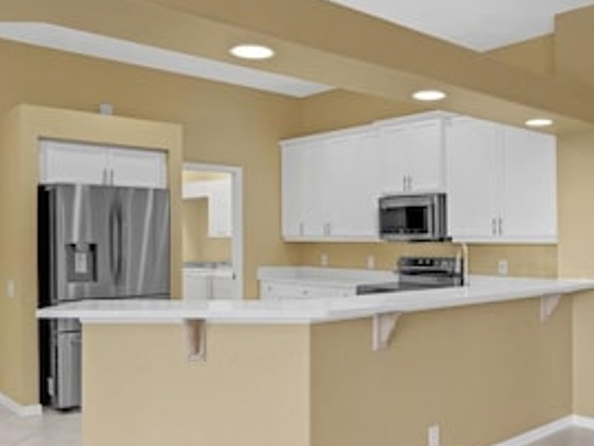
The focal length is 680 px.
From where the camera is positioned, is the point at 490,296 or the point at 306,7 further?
the point at 490,296

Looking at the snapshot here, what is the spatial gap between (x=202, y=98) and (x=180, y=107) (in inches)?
11.3

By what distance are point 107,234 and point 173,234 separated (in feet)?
2.21

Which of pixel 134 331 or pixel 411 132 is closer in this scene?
pixel 134 331

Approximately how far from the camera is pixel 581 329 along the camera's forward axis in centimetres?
497

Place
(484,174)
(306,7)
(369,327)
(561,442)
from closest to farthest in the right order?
(306,7) → (369,327) → (561,442) → (484,174)

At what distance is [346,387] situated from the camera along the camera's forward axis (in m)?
3.23

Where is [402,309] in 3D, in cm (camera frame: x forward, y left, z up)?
(335, -51, -43)

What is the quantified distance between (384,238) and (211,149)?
1984mm

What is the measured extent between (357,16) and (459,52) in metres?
0.79

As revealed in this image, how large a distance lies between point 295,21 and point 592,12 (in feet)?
10.2

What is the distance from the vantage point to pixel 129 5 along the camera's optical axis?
2.26m

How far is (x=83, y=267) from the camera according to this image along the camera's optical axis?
5094 mm

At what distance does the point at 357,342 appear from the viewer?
10.8 feet

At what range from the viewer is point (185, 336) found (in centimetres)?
304

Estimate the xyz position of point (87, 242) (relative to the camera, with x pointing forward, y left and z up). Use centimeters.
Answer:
(513, 163, -16)

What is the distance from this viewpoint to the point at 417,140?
6.07 meters

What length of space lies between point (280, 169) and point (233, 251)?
3.47 feet

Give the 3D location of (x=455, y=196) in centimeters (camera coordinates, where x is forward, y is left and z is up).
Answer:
(574, -129, 20)

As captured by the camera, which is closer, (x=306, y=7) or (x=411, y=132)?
(x=306, y=7)

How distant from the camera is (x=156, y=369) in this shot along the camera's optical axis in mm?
3037

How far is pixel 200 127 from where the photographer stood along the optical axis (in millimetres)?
6758

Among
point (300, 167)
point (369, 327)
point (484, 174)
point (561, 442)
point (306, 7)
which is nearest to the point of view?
point (306, 7)
